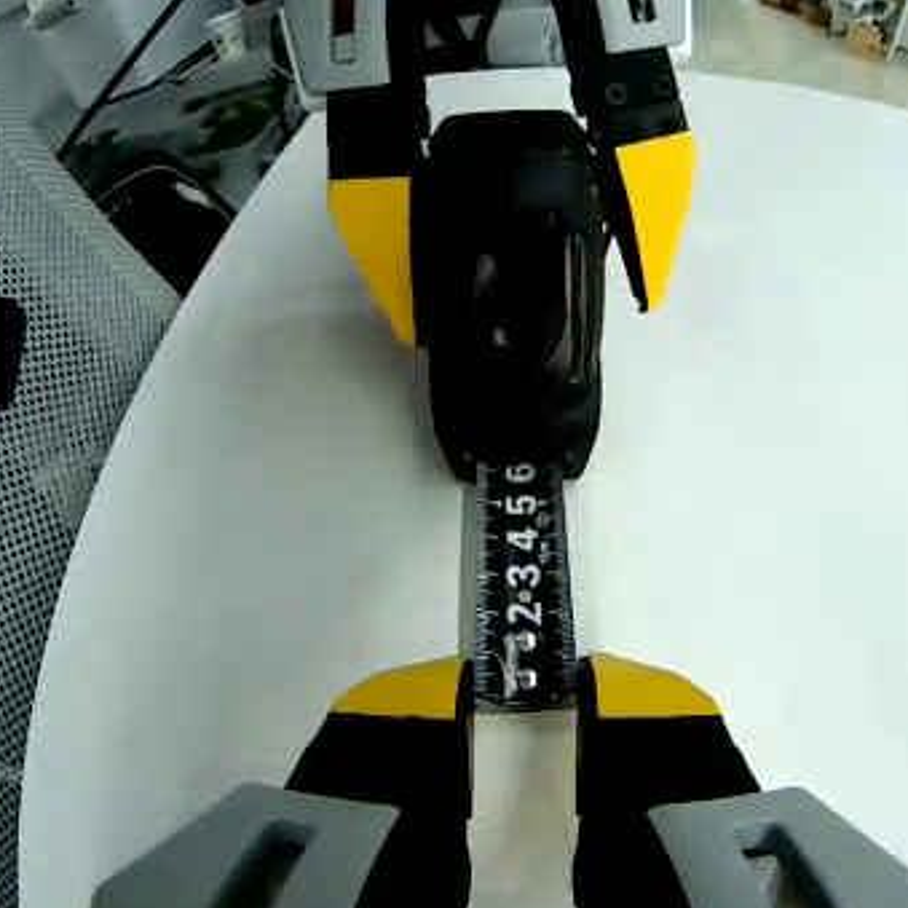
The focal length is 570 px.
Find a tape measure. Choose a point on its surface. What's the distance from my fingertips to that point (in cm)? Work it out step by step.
Where the fingertips would meet: at (545, 637), depth ≈ 12.5 cm
Tape measure: at (523, 593), depth ≈ 12.9 cm
Forward = object depth - fingertip depth = 12.9 - 12.5 = 0.4 cm
Right of the fingertips ≈ -0.5 cm
Down from the fingertips ≈ -1.0 cm
Total distance = √(forward² + right² + down²) = √(0.4² + (-0.5)² + (-1.0)²) = 1.2 cm
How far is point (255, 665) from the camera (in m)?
0.127
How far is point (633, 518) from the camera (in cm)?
15.7
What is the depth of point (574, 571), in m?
0.147
